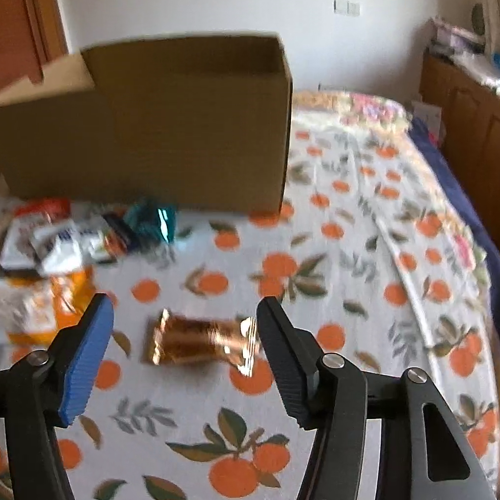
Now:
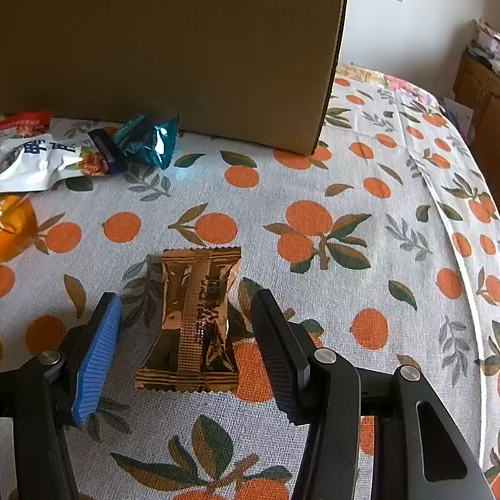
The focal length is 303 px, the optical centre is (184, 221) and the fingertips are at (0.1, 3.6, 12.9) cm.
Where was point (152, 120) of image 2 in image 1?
[154, 204]
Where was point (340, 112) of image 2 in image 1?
[301, 167]
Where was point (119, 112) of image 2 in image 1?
[122, 195]
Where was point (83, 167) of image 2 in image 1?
[107, 248]
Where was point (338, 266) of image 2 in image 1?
[303, 297]
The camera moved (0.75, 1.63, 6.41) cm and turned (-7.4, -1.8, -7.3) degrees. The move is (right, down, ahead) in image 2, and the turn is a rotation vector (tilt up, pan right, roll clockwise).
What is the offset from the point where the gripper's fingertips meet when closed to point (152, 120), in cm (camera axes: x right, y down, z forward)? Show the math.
Same point in image 1: (154, 204)
Lens distortion: too large to triangulate
Estimated depth ≈ 21.1 cm
Right of the camera ≈ -2.4 cm
Down from the camera ≈ -7.4 cm
Offset = (right, down, depth) - fingertips = (-2.4, -7.4, 21.1) - (0.1, 3.6, 12.9) = (-2.5, -11.0, 8.2) cm
Between the fingers? no
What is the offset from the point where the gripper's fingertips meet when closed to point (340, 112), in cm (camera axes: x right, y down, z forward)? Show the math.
Same point in image 1: (301, 167)
Lens distortion: too large to triangulate
Estimated depth ≈ 23.3 cm
Right of the camera ≈ 14.0 cm
Down from the camera ≈ -9.8 cm
Offset = (right, down, depth) - fingertips = (14.0, -9.8, 23.3) - (0.1, 3.6, 12.9) = (13.9, -13.4, 10.4) cm
Between the fingers? no
